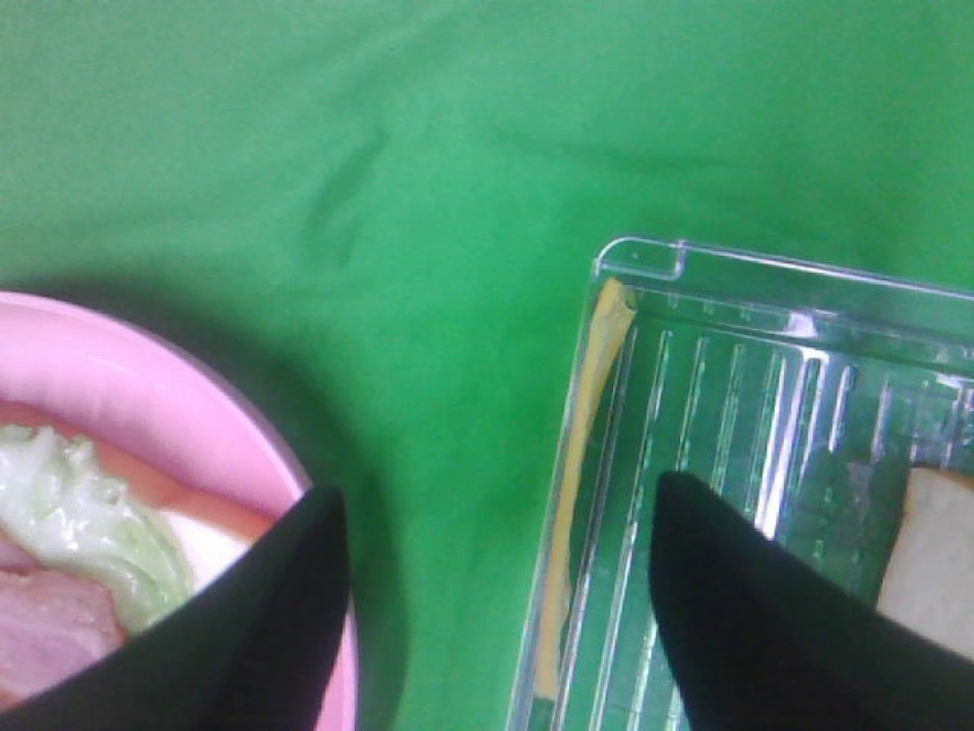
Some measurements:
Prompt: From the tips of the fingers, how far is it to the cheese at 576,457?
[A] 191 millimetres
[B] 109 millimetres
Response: B

